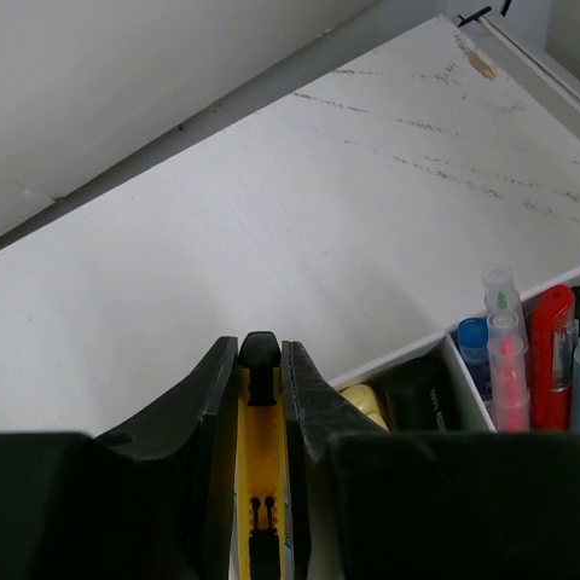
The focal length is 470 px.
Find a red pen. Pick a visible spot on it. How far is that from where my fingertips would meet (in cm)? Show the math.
Where the fingertips would meet: at (261, 348), depth ≈ 14.9 cm
Red pen: at (549, 349), depth ≈ 13.9 cm
Ahead = object depth - fingertip depth = 13.9 - 14.9 = -1.0 cm
Right of the fingertips ≈ 8.6 cm
Down from the fingertips ≈ -0.1 cm
Straight-line distance = √(ahead² + right² + down²) = √((-1.0)² + 8.6² + (-0.1)²) = 8.7 cm
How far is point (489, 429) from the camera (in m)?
0.144
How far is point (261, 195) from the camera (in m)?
0.317
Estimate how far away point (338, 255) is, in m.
0.292
